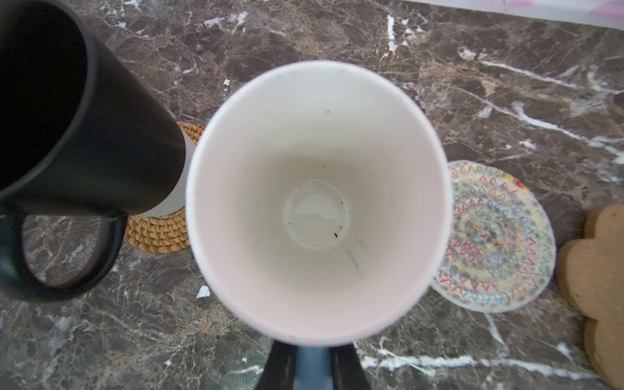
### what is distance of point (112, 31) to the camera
about 0.224 metres

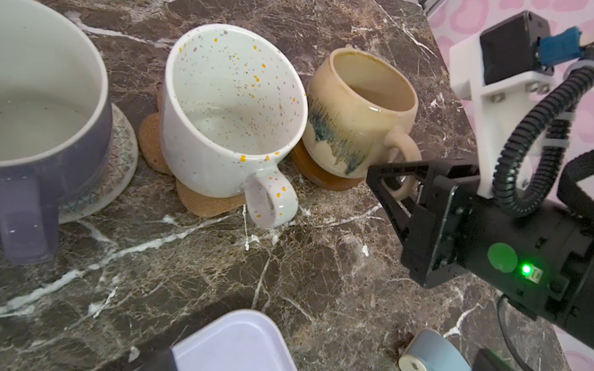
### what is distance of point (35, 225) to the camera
about 0.156 metres

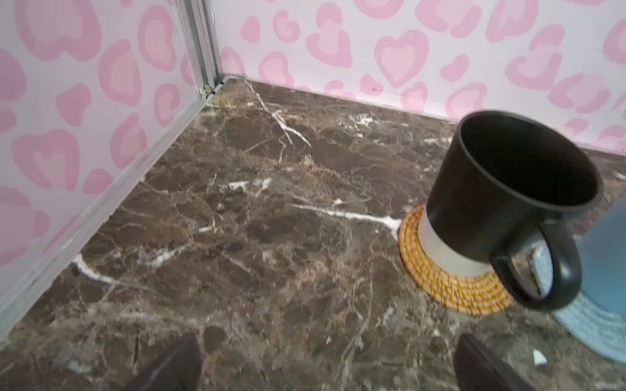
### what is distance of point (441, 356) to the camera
about 0.188 metres

